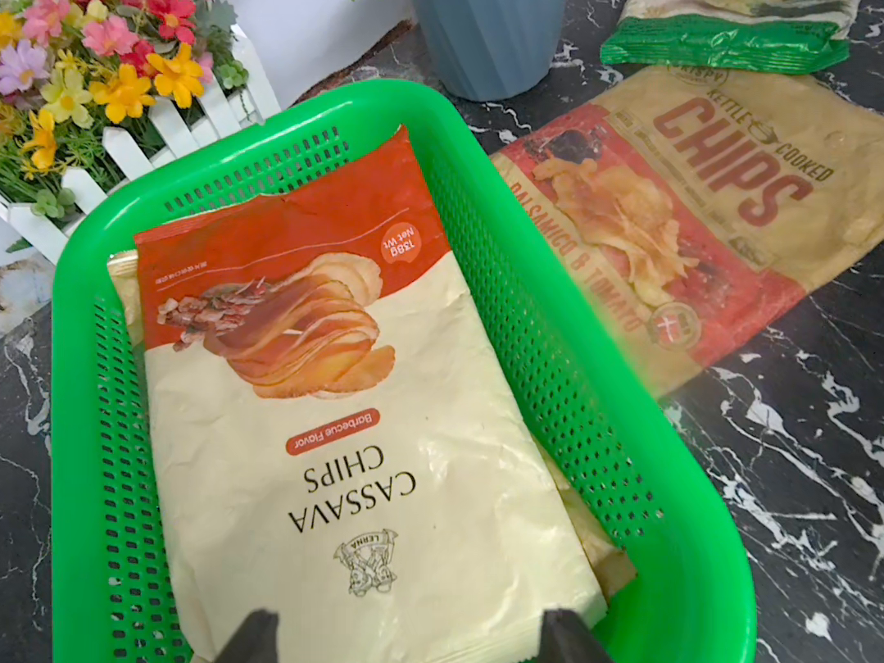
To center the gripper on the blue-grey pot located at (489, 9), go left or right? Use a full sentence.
The lateral correction needed for the blue-grey pot located at (489, 9) is to the right.
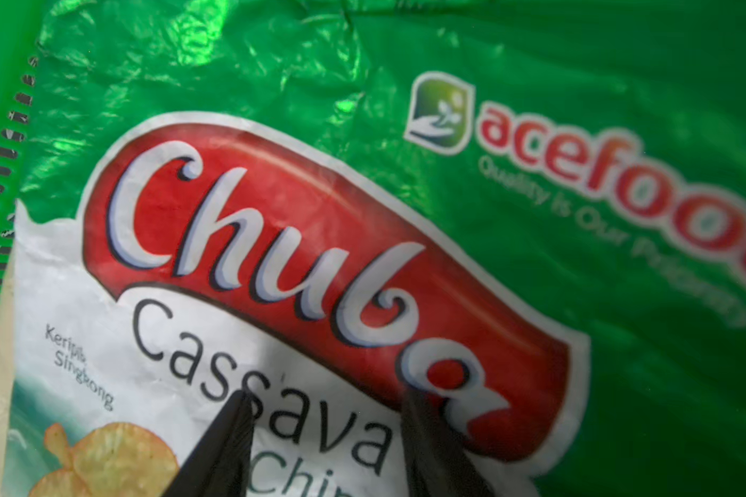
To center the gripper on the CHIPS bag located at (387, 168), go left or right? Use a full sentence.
The lateral correction needed for the CHIPS bag located at (387, 168) is to the right.
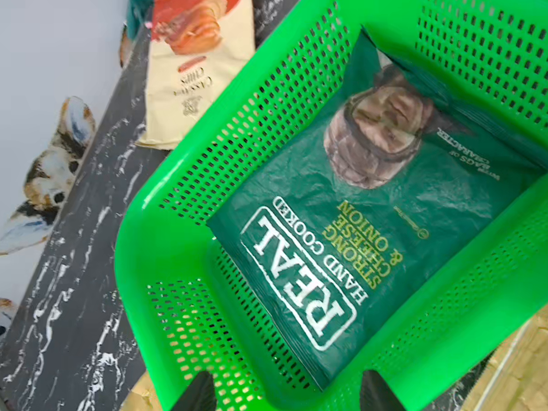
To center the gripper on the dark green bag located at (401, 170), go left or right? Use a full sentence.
The lateral correction needed for the dark green bag located at (401, 170) is to the right.
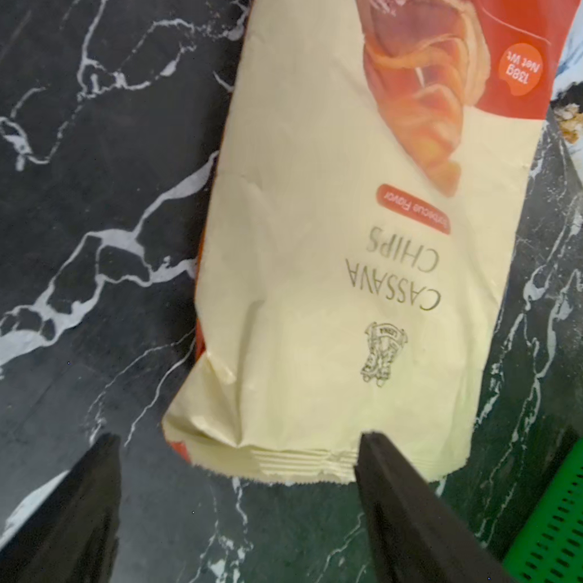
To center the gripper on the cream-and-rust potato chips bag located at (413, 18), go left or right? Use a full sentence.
The lateral correction needed for the cream-and-rust potato chips bag located at (413, 18) is to the right.
